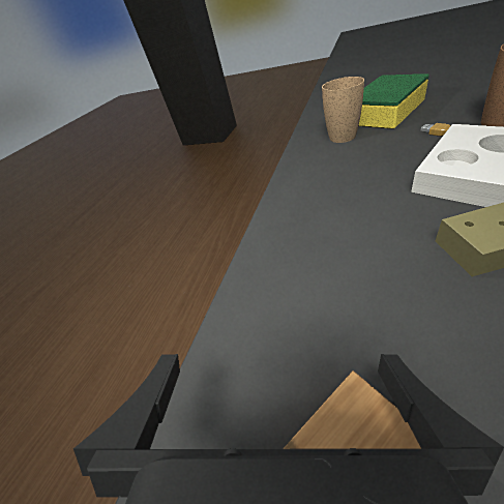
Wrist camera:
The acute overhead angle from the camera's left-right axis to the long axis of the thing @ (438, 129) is 50 degrees.
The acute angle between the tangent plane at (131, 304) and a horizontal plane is 0 degrees.
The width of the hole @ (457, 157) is 1.3in.
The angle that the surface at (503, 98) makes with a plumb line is 4 degrees.
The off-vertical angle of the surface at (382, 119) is 0 degrees.
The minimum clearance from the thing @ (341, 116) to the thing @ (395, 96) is 0.5in.
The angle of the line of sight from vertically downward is 48 degrees.
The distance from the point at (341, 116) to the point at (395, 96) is 3.3in.
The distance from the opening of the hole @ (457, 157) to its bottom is 0.5in.
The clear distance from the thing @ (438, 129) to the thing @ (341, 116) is 3.0in.
